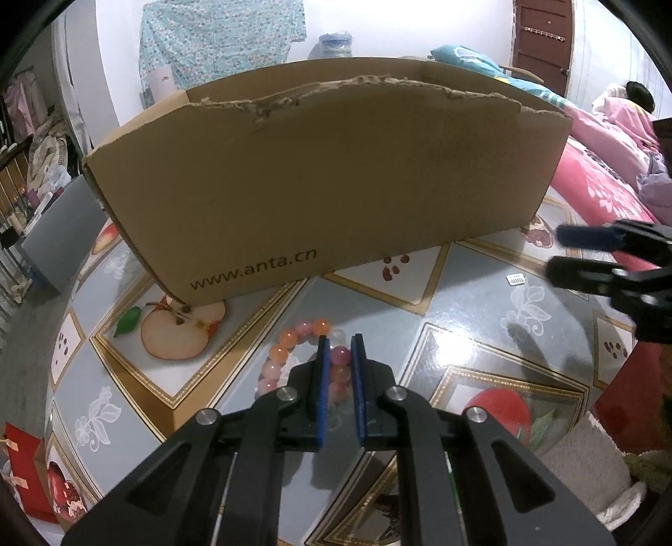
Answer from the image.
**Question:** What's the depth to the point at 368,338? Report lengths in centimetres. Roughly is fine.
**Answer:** Depth: 13 centimetres.

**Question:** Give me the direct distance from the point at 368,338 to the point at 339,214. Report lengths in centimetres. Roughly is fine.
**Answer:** approx 7 centimetres

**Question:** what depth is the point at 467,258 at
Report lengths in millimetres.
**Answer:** 165 millimetres from the camera.

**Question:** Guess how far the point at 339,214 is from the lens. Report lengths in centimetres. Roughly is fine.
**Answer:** The point at 339,214 sits about 13 centimetres away.

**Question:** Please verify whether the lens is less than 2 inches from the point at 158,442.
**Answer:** No.

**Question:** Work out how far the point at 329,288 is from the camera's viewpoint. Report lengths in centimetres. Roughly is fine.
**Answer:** Around 15 centimetres.

